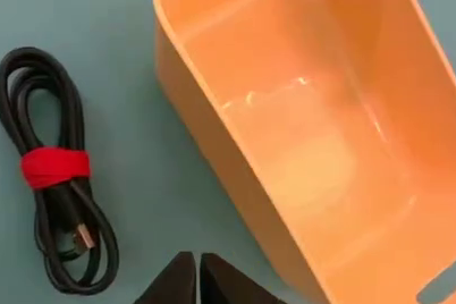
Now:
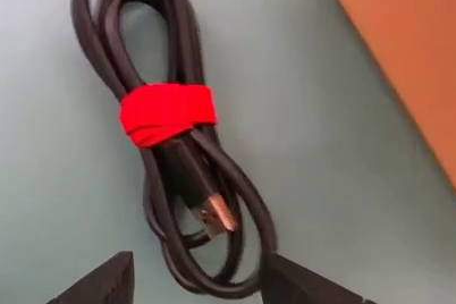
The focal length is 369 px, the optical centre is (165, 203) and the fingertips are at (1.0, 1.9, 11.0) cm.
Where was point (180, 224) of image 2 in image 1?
[57, 245]
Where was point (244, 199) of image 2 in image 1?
[100, 227]
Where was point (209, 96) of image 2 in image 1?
[86, 158]
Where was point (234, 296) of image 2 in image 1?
[90, 293]
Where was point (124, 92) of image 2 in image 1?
[25, 150]
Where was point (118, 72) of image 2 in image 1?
[23, 137]
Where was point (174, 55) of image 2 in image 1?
[64, 127]
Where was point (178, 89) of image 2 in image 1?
[64, 152]
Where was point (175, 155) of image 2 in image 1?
[58, 197]
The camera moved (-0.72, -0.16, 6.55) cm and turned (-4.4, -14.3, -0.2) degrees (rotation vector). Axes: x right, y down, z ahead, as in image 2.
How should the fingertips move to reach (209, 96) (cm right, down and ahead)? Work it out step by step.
In image 1: (86, 158)
Lens distortion: small
Without the rotation = (86, 158) rotated by (4.4, 14.3, 0.2) degrees = (179, 130)
Shift in y = 130 − 96 = 34 px
Pixels from centre = 130 − 203 = -73 px
Depth = (focal length × move down − pixels from centre × move ahead) / shift = (369 × (-0.16) − (-73) × 6.55) / 34 = (-59.04 − (-478.15)) / 34 = 419.11 / 34 = 12.3 cm
Right of the camera = (x − centre x) × depth / focal length = (209 − 165) × 12.3 / 369 = 1.5 cm
Down from the camera = (y − centre y) × depth / focal length = (96 − 203) × 12.3 / 369 = -3.6 cm
From the fingertips = (right, down, depth) − fingertips = (1.5, -3.6, 12.3) − (1.0, 1.9, 11.0) = (0.5, -5.5, 1.3) cm
If I closed now, would that point be between the fingertips? no
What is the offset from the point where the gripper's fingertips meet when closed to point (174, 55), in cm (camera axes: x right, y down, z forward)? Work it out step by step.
In image 1: (64, 127)
Lens distortion: small
Without the rotation = (64, 127) rotated by (4.4, 14.3, 0.2) degrees = (158, 100)
Shift in y = 100 − 55 = 45 px
Pixels from centre = 100 − 203 = -103 px
Depth = (focal length × move down − pixels from centre × move ahead) / shift = (369 × (-0.16) − (-103) × 6.55) / 45 = (-59.04 − (-674.65)) / 45 = 615.61 / 45 = 13.7 cm
Right of the camera = (x − centre x) × depth / focal length = (174 − 165) × 13.7 / 369 = 0.3 cm
Down from the camera = (y − centre y) × depth / focal length = (55 − 203) × 13.7 / 369 = -5.5 cm
From the fingertips = (right, down, depth) − fingertips = (0.3, -5.5, 13.7) − (1.0, 1.9, 11.0) = (-0.7, -7.4, 2.7) cm
If I closed now, would that point be between the fingertips? no
